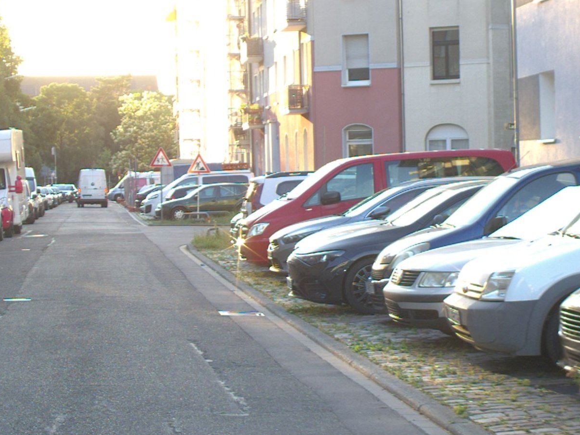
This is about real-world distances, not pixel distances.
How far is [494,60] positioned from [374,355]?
162 feet

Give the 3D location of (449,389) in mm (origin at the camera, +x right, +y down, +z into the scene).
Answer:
(1199, 1290, 12518)

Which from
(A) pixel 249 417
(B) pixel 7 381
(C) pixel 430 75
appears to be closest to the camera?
(A) pixel 249 417

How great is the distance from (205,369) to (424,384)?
8.16ft

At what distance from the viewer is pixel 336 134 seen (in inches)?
2607

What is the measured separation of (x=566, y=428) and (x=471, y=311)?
2801 millimetres

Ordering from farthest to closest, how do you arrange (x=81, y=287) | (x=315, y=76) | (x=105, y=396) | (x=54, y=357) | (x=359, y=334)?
(x=315, y=76), (x=81, y=287), (x=359, y=334), (x=54, y=357), (x=105, y=396)

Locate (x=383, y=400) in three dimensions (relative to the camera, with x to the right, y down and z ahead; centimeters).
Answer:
(69, 135, 1229)

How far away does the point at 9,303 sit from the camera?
71.6ft

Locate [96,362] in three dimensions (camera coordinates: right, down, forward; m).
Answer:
(-1.73, 1.29, 14.80)

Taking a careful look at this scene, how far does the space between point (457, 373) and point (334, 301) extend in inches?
229

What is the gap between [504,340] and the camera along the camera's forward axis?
500 inches

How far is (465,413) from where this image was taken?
11.4m

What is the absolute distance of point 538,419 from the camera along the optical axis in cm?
1081

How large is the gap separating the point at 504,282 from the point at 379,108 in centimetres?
5286

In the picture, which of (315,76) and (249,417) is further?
(315,76)

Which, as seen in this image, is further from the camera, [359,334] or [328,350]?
[359,334]

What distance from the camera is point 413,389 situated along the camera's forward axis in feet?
41.8

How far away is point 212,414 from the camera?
38.5 feet

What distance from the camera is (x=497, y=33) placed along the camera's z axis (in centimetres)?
6348

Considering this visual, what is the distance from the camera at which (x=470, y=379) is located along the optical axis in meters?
13.1

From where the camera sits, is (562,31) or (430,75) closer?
(562,31)

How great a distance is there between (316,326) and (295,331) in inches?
13.5
